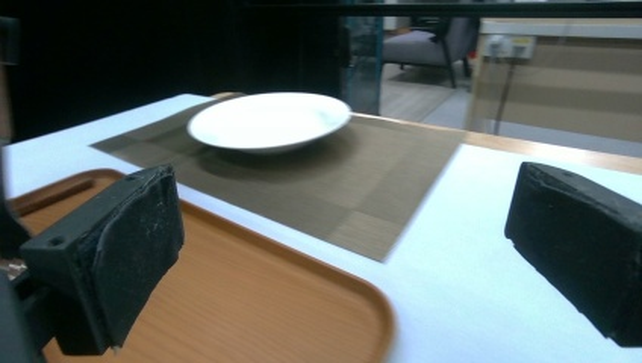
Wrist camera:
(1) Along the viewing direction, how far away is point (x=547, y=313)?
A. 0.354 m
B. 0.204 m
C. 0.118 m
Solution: B
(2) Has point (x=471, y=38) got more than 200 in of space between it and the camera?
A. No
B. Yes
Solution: A
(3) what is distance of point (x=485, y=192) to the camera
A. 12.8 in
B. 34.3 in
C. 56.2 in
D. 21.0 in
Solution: A
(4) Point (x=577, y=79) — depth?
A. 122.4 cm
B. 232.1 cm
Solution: A
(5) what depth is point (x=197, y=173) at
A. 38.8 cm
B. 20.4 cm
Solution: A
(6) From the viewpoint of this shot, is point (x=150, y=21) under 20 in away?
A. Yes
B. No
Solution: B
